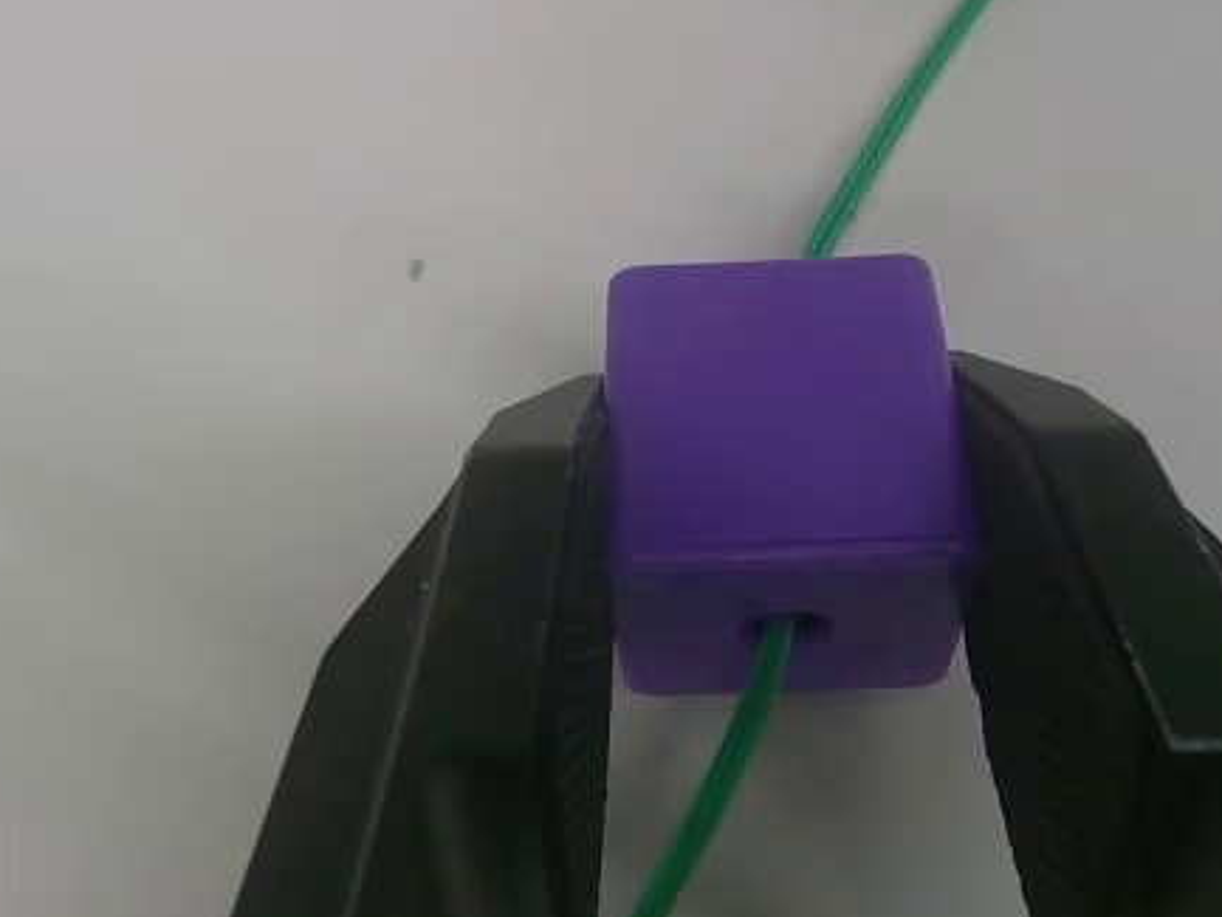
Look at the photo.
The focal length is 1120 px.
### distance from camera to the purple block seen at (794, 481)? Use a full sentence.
By my estimate, the purple block seen at (794, 481) is 0.084 meters from the camera.

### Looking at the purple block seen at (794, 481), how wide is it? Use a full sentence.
The purple block seen at (794, 481) has a width of 0.027 meters.

